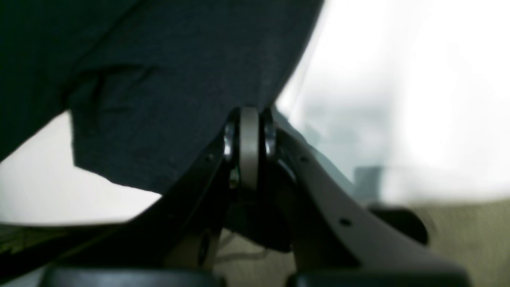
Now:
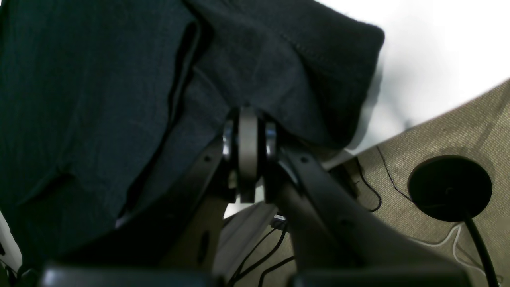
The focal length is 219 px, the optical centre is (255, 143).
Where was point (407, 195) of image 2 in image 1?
hidden
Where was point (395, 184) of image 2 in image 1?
hidden
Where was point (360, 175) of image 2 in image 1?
hidden
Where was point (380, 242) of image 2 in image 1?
on the gripper
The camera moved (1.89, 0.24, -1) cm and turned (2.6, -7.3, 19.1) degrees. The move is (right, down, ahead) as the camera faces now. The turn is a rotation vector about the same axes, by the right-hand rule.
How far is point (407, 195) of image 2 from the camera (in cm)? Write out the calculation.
Same point in image 1: hidden, so can't triangulate
Depth ≈ 71.4 cm
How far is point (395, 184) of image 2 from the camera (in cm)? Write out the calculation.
Same point in image 1: hidden, so can't triangulate
Depth ≈ 72.1 cm
